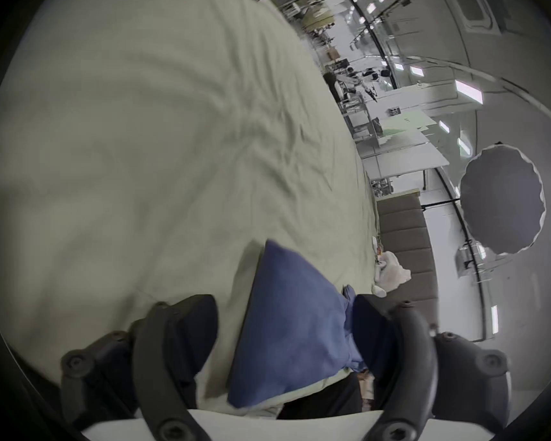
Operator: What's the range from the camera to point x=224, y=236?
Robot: Roughly 0.137m
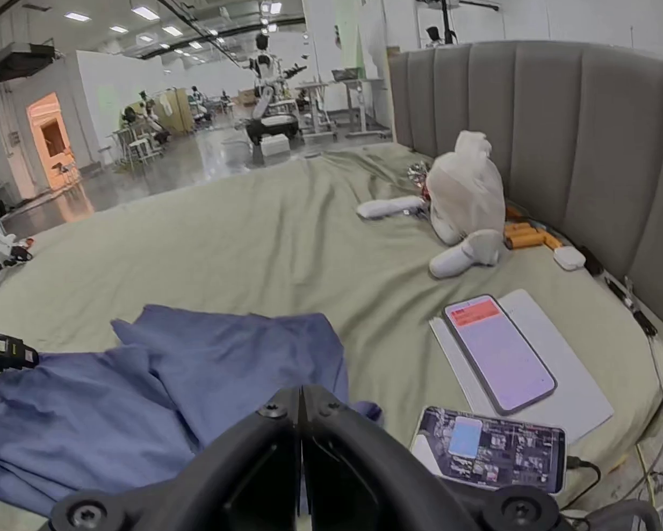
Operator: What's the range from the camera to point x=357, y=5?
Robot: Roughly 2.885m
